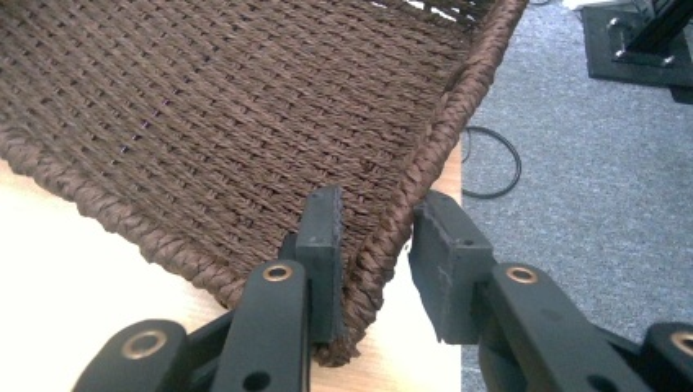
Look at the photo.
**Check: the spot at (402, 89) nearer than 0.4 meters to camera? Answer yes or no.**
Yes

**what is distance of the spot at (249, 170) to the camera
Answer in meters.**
0.182 meters.

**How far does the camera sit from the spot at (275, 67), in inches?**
About 8.3 inches.

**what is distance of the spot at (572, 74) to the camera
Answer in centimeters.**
111.5 centimeters or so.

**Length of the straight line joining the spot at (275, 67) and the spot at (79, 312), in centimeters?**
Close to 17.9 centimeters.

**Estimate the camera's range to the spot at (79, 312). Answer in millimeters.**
198 millimeters from the camera.

